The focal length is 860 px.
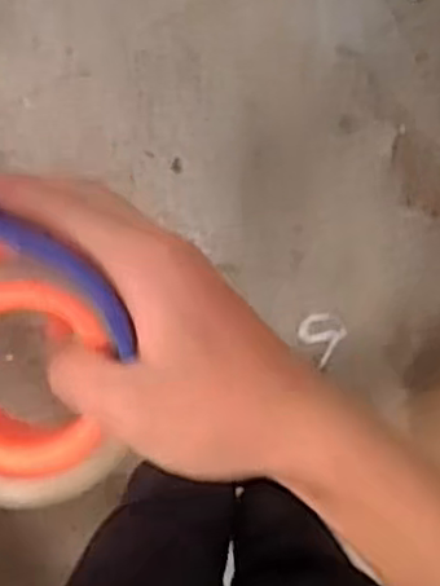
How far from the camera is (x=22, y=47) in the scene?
1.214 metres

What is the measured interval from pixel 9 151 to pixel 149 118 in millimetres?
204

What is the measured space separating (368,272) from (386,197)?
0.115m

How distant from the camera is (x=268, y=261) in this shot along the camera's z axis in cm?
129.8

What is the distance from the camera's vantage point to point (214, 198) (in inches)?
50.11

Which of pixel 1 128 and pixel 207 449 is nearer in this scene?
pixel 207 449

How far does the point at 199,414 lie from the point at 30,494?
3.23 inches

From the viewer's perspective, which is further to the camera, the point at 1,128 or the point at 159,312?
the point at 1,128

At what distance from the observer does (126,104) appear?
123.2 centimetres

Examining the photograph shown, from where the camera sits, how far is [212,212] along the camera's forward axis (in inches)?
50.22

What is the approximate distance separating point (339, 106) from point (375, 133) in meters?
0.068

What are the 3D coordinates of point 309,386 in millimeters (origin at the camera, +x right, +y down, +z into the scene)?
(33, 34, 316)

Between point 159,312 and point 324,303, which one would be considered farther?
point 324,303

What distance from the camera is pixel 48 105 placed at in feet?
4.000

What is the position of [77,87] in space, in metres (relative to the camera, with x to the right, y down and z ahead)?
(-0.204, -0.294, 1.222)

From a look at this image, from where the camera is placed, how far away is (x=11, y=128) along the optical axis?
47.99 inches

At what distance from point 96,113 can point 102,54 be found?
0.083m

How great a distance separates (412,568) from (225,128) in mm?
1000

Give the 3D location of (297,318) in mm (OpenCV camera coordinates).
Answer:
(118, 39, 1308)

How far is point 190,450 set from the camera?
1.003 feet

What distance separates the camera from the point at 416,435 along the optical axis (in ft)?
3.737
